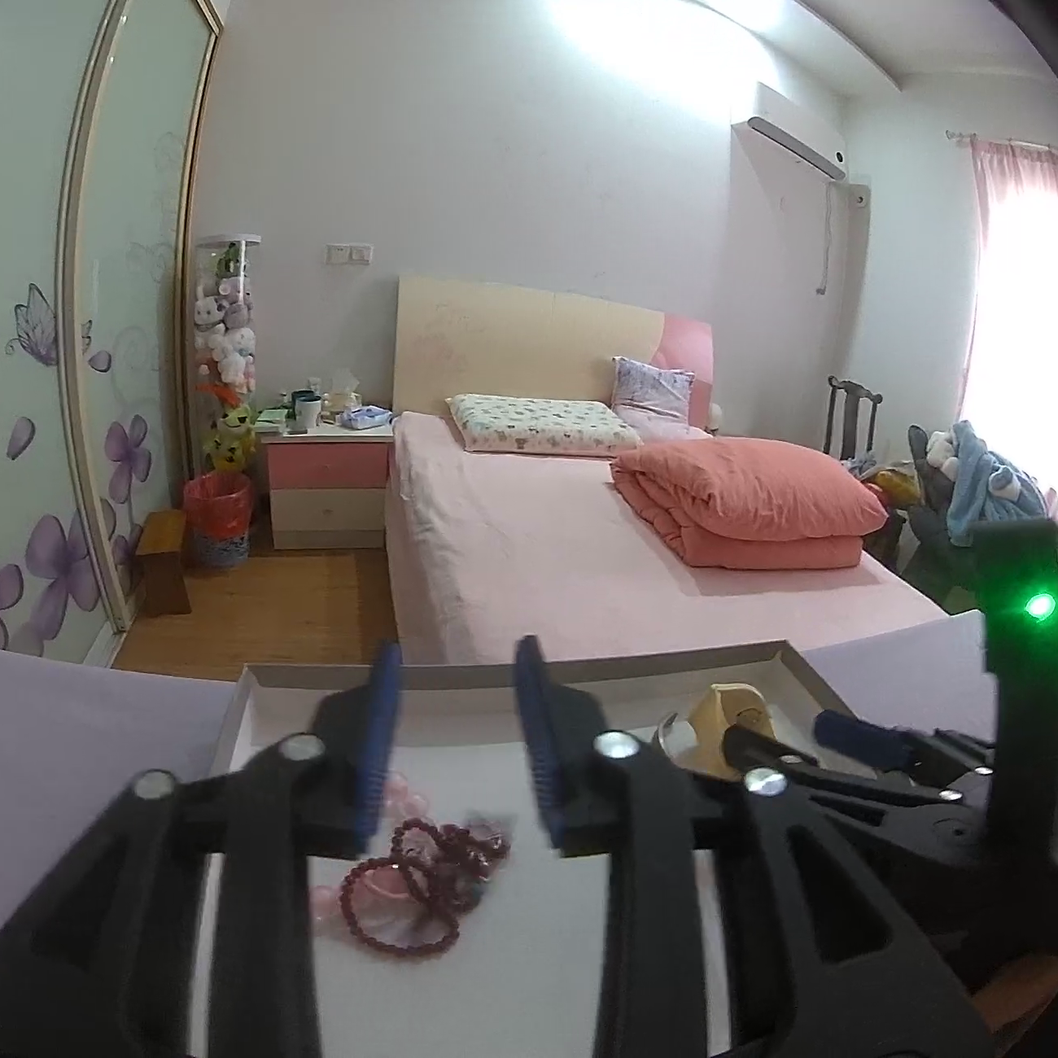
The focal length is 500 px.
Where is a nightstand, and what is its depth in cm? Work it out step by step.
Pixel: (326, 475)
Edge pixels: (326, 424), (327, 548)
Apparent size = √((327 − 326)² + (548 − 424)²) = 124 px
Actual size ≈ 46.5 cm
Depth = focal length × actual size ÷ apparent size = 500 × 46.5 ÷ 124 = 187.5 cm
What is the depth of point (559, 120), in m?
1.575
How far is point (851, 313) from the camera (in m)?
2.095
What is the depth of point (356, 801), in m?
0.071
